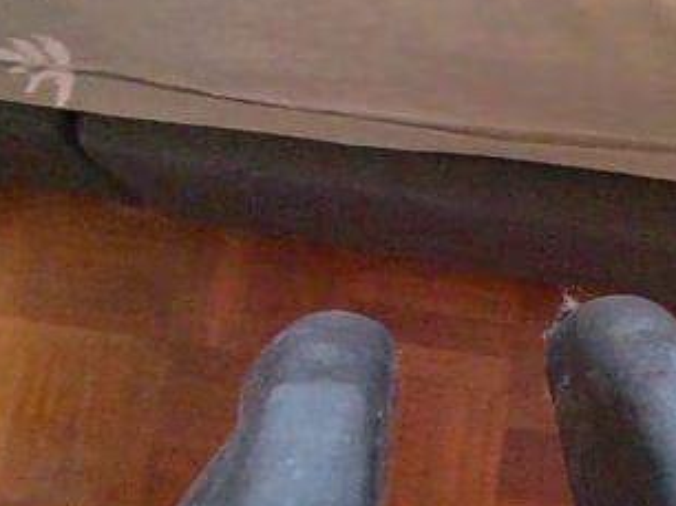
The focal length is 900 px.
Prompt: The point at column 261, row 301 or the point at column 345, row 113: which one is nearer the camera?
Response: the point at column 345, row 113

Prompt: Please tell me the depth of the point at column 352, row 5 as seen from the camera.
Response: about 29.8 cm

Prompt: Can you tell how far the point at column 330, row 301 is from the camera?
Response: about 70.1 cm

